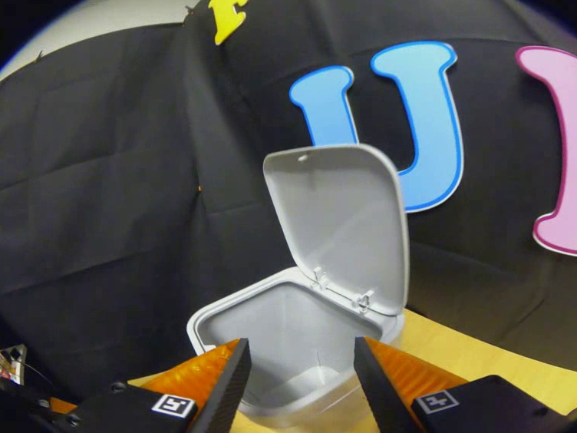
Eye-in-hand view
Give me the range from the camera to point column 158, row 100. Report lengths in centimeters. 75 centimeters
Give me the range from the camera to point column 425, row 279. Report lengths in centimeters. 43 centimeters
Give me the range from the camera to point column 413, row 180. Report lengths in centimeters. 37 centimeters
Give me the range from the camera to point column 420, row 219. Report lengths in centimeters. 39 centimeters
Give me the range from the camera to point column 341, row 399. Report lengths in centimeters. 18 centimeters
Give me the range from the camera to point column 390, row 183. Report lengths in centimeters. 18 centimeters
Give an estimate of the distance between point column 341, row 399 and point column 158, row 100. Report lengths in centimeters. 108 centimeters
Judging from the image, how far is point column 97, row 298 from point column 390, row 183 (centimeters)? 112 centimeters
